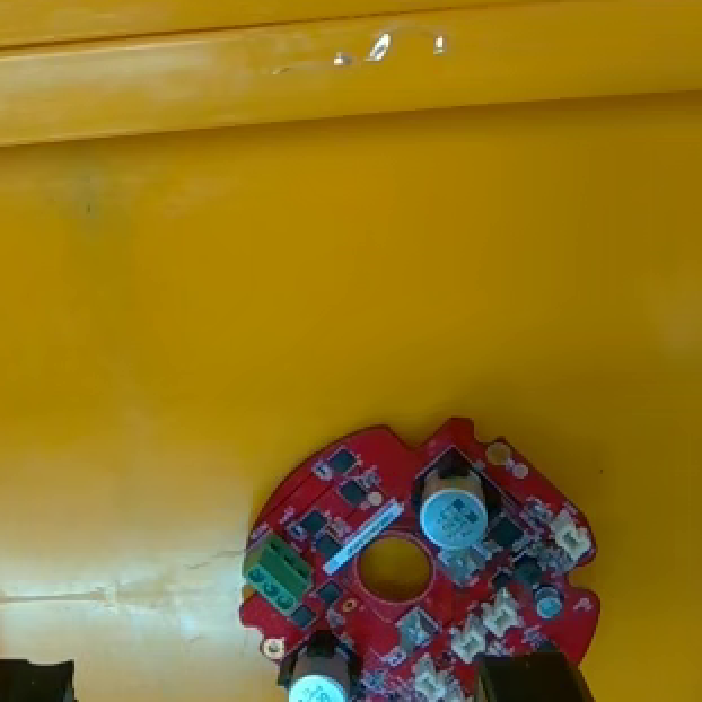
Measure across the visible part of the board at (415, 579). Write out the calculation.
Real size ≈ 9.0 cm
Edges: (283, 676), (549, 482)
Size in the image = √((549 − 283)² + (676 − 482)²) = 329 px
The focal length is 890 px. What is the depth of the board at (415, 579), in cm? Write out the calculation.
Distance = focal length × real size ÷ size in the image = 890 × 9.0 ÷ 329 = 24.3 cm
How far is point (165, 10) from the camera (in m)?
0.136
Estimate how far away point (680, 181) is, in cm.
20.5
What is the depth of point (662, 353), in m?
0.218
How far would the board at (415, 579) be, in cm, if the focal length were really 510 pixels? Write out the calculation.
Distance = focal length × real size ÷ size in the image = 510 × 9.0 ÷ 329 = 14.0 cm
